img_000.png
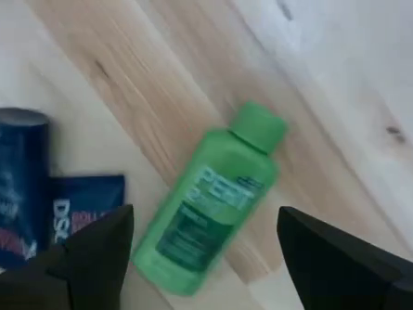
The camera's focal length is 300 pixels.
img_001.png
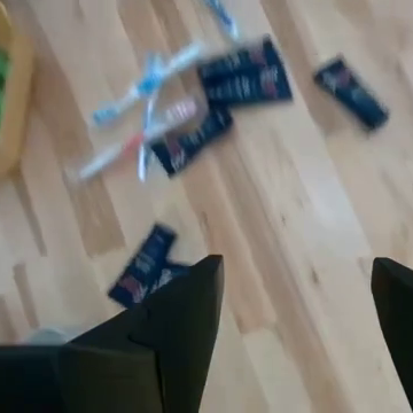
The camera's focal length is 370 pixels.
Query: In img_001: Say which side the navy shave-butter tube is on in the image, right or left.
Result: Right.
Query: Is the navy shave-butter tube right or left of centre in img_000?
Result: Left.
